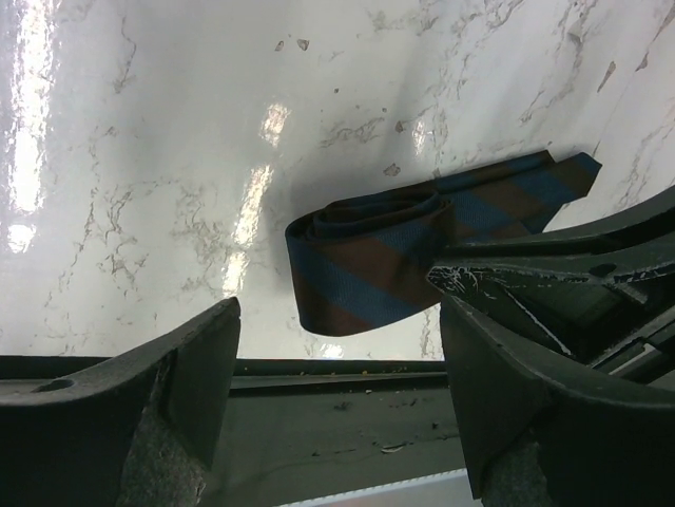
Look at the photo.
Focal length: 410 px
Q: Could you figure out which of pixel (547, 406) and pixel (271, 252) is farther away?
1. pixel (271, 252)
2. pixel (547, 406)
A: 1.
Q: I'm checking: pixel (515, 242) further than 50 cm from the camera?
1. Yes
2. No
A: 2.
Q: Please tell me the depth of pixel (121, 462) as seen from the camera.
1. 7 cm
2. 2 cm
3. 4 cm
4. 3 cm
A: 1.
